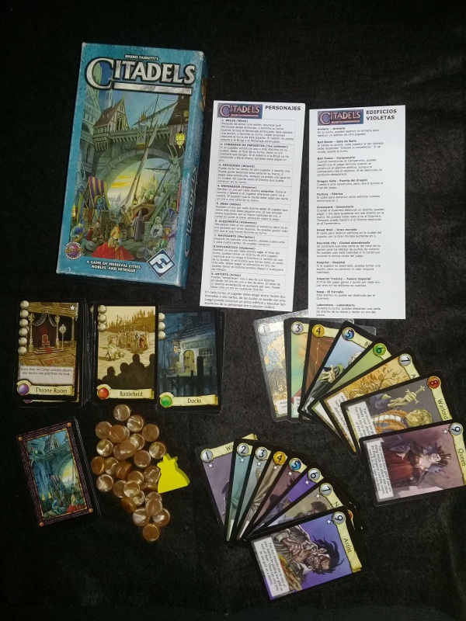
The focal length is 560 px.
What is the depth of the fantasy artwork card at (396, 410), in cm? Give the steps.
Edges: (349, 430), (446, 396)
Real size: about 8.8 cm
Size in the image = sqrt((446 - 349)^2 + (430 - 396)^2) = 103 px
Distance = focal length * real size / size in the image = 560 * 8.8 / 103 = 47.8 cm
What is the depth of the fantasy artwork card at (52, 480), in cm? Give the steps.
Edges: (45, 428), (69, 519)
Real size: about 8.3 cm
Size in the image = sqrt((69 - 45)^2 + (519 - 428)^2) = 94 px
Distance = focal length * real size / size in the image = 560 * 8.3 / 94 = 49.4 cm
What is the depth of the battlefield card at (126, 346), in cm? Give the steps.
Edges: (127, 305), (125, 400)
Real size: about 8.6 cm
Size in the image = sqrt((127 - 125)^2 + (400 - 305)^2) = 95 px
Distance = focal length * real size / size in the image = 560 * 8.6 / 95 = 50.7 cm
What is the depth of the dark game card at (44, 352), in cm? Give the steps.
Edges: (50, 302), (47, 402)
Real size: about 9.2 cm
Size in the image = sqrt((50 - 47)^2 + (402 - 302)^2) = 100 px
Distance = focal length * real size / size in the image = 560 * 9.2 / 100 = 51.5 cm
